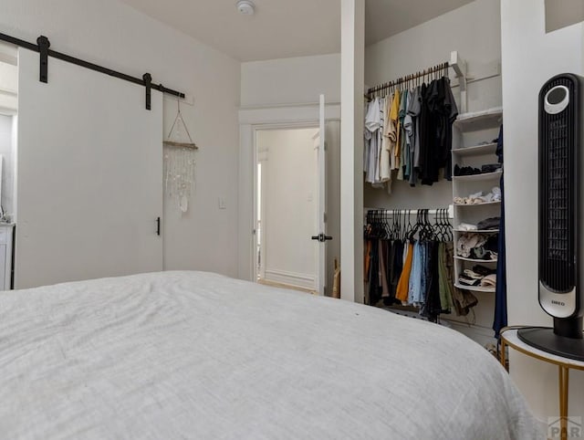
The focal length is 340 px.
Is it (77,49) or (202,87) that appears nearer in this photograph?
(77,49)

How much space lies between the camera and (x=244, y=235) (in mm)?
3523

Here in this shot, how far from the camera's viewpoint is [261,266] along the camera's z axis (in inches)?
212

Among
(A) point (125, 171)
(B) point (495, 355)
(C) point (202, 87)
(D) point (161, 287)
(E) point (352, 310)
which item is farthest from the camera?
(C) point (202, 87)

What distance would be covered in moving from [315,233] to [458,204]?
2.38m

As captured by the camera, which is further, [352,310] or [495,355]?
[495,355]

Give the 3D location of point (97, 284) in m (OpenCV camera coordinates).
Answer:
(-0.73, 0.24, 1.28)

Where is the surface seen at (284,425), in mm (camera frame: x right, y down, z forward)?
(-11, 281, 471)

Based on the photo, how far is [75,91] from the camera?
2.37 m

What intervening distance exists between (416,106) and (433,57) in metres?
0.67

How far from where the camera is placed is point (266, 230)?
529 cm

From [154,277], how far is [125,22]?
2253 millimetres

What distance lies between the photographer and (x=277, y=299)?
112cm

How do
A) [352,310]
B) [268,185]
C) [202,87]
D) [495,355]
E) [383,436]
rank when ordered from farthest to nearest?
1. [268,185]
2. [202,87]
3. [495,355]
4. [352,310]
5. [383,436]

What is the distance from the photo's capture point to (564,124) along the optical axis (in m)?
1.31

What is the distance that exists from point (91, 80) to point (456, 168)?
2.65m

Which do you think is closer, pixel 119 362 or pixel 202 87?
pixel 119 362

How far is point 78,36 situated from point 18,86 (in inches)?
22.1

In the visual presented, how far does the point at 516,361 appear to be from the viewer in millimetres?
1648

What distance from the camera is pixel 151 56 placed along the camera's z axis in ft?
9.33

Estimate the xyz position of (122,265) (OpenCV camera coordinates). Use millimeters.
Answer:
(-1288, 344, 2621)

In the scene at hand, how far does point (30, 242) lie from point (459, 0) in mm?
3414

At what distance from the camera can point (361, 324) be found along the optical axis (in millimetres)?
891
